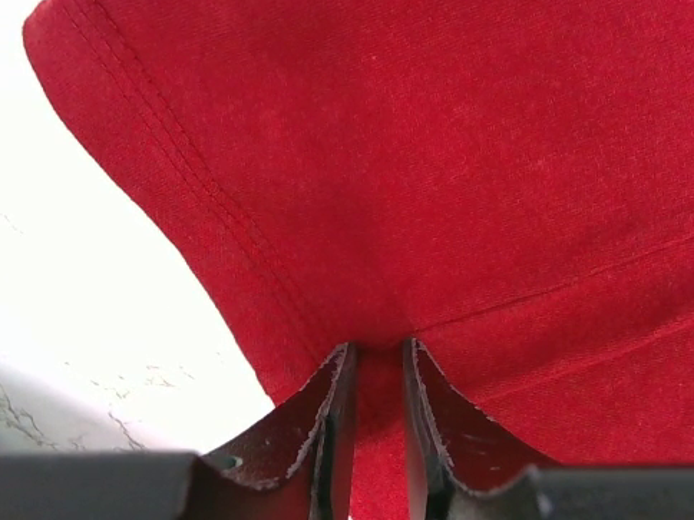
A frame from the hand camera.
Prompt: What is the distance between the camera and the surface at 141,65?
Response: about 0.134 meters

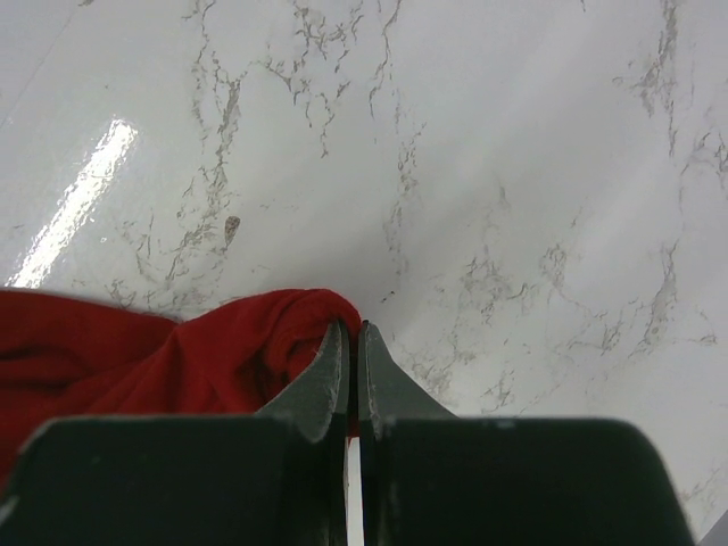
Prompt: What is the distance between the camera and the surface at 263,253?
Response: about 0.238 meters

